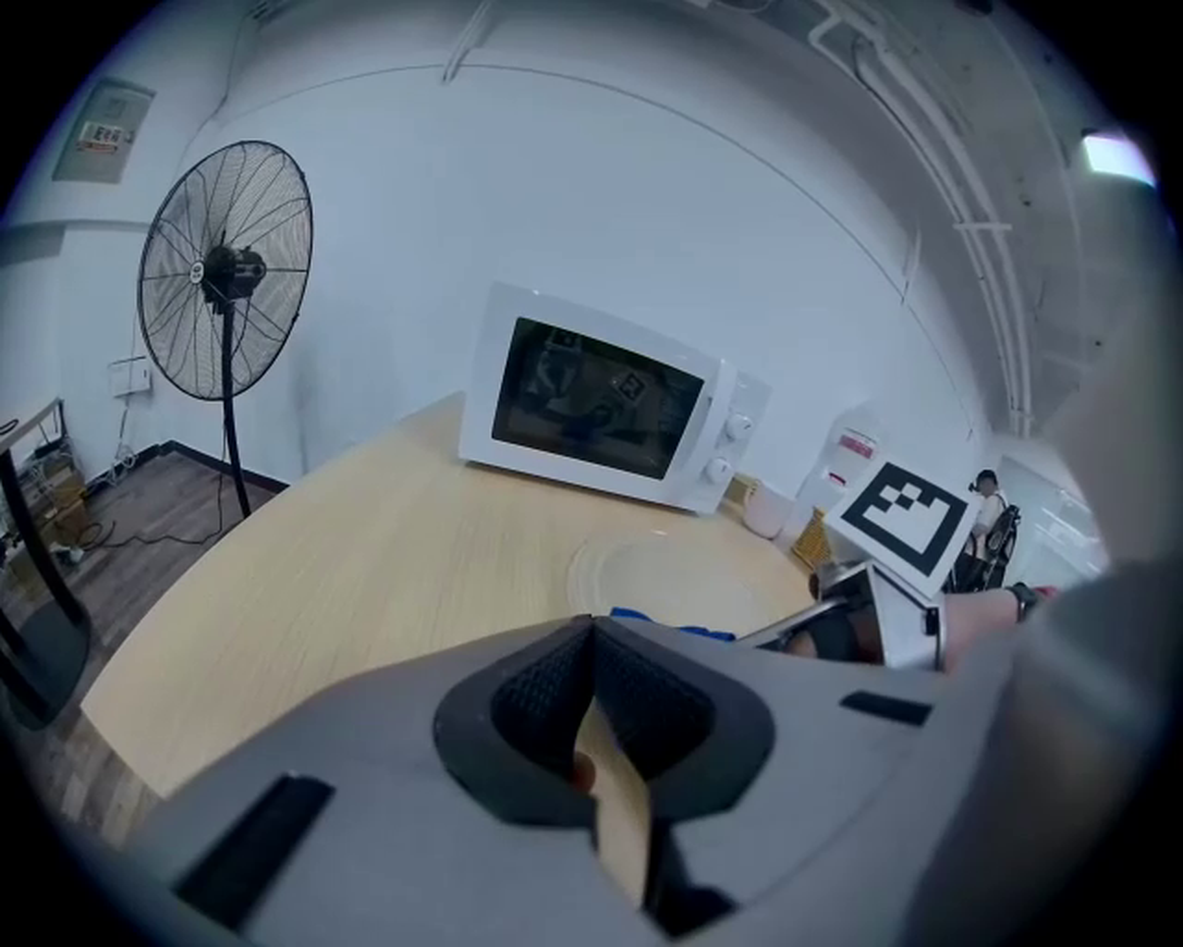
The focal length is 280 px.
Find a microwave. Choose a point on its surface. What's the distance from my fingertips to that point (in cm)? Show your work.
Where the fingertips would meet: pixel (609, 607), depth ~ 11.0 cm
Microwave: pixel (581, 396), depth ~ 36.8 cm
Forward = object depth - fingertip depth = 36.8 - 11.0 = 25.8 cm
Right of the fingertips ~ -2.1 cm
Down from the fingertips ~ -16.5 cm
Distance = sqrt(forward**2 + right**2 + down**2) = sqrt(25.8**2 + (-2.1)**2 + (-16.5)**2) = 30.7 cm
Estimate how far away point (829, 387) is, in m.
1.15
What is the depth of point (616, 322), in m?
0.33
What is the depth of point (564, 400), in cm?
36.8
